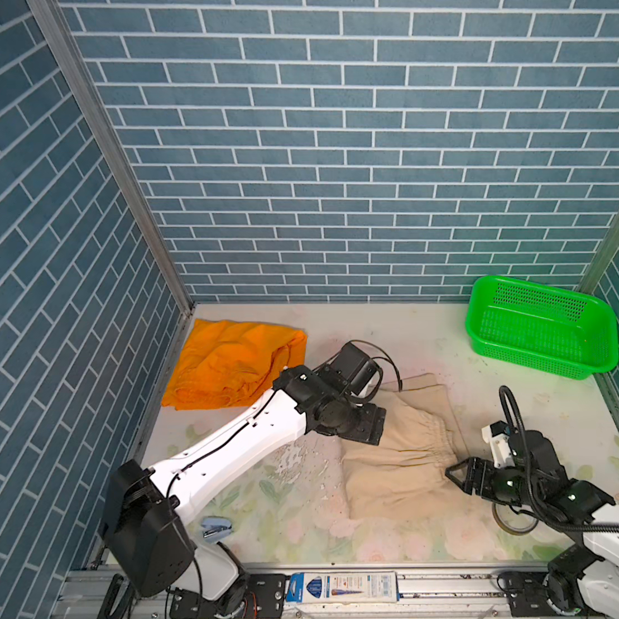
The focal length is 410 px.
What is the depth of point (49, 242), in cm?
74.6
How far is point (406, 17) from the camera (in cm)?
73.8
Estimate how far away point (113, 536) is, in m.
0.445
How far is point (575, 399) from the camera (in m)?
1.052
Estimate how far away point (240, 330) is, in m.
1.136
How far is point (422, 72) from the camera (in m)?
0.805
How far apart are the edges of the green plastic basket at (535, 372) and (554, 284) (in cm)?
28.5
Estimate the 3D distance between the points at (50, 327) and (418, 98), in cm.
83.1
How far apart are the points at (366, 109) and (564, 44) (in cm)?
38.6
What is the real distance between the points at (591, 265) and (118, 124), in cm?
123.5
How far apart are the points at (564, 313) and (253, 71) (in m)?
0.979
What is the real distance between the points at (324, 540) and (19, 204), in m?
0.810
